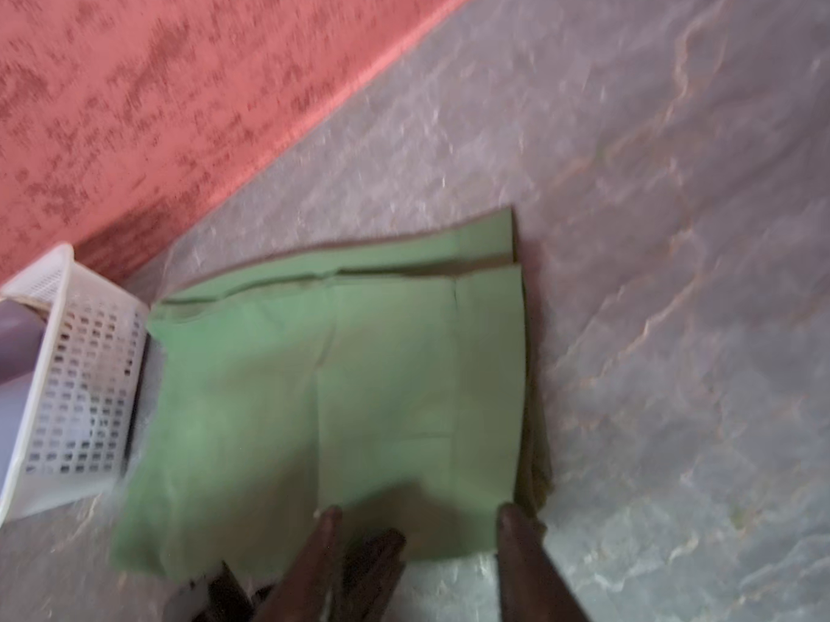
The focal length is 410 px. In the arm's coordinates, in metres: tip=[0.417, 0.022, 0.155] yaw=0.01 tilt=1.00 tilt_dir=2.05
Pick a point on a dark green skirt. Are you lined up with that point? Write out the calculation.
Dark green skirt: pixel (343, 397)
Where the gripper would land if it went straight down: (579, 505)
Offset right in the picture: about -0.146 m
Offset up in the picture: about 0.059 m
Picture right, in the arm's axes = (cos(yaw), sin(yaw)) = (cos(0.01), sin(0.01)) = (1.000, 0.010)
Picture up, in the arm's axes = (-sin(yaw), cos(yaw)) = (-0.010, 1.000)
Move = offset right * picture right + offset up * picture up = -0.146 * (1.000, 0.010) + 0.059 * (-0.010, 1.000) = (-0.147, 0.058) m
Target = tip + move = (0.417, 0.022) + (-0.147, 0.058) = (0.270, 0.080) m
Length of the move = sqrt((-0.147)^2 + 0.058^2) = 0.158 m
Lined up (within 0.02 m)? 0.158 >= 0.02, so no
